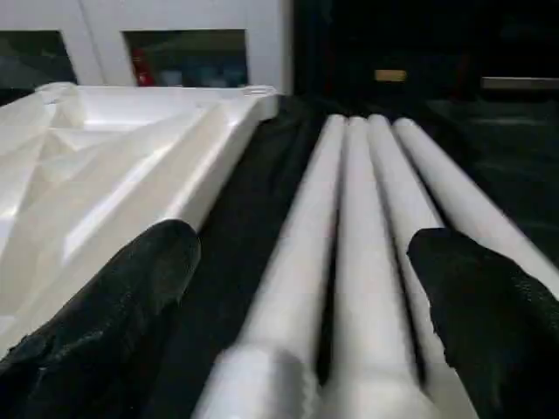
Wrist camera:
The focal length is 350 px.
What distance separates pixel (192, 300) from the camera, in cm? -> I'd estimate 25.1 centimetres.
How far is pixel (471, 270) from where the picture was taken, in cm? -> It's about 7.5 centimetres away.
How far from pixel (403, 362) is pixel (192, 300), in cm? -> I get 15.6 centimetres.
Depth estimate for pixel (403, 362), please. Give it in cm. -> Around 14.8 centimetres.
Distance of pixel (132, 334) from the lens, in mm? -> Looks like 65 millimetres.
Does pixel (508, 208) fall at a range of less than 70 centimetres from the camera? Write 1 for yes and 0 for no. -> 1
